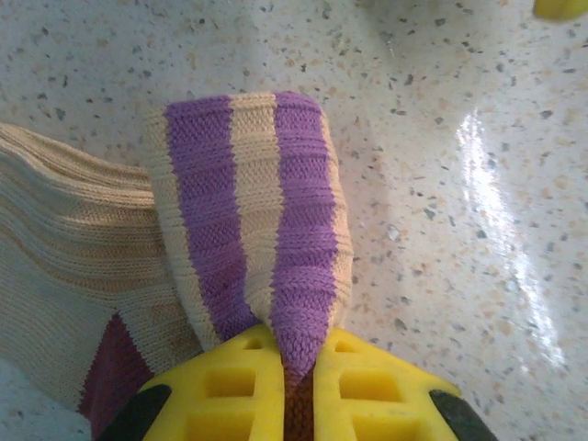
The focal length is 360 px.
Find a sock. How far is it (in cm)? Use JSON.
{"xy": [266, 220], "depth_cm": 8.8}
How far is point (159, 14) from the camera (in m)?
0.128
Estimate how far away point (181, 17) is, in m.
0.128
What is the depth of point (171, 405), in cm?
5.8
